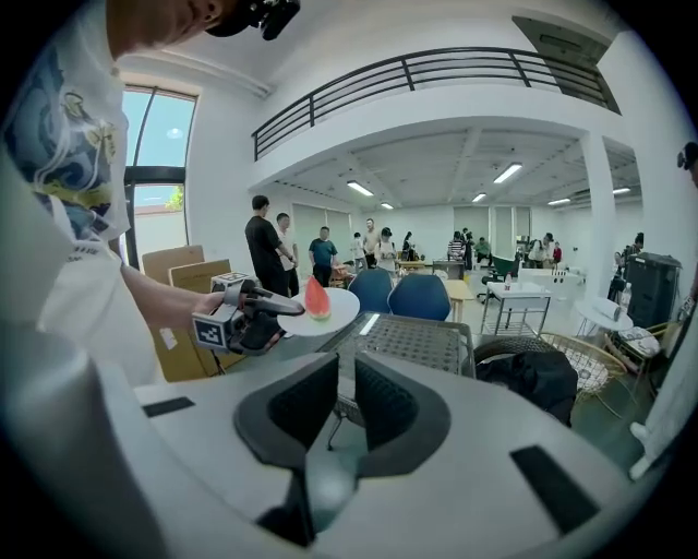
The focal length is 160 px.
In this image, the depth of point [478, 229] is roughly 4.96 meters.
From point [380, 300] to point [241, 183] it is 3.24 meters.
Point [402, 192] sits 4.65 meters from the camera.
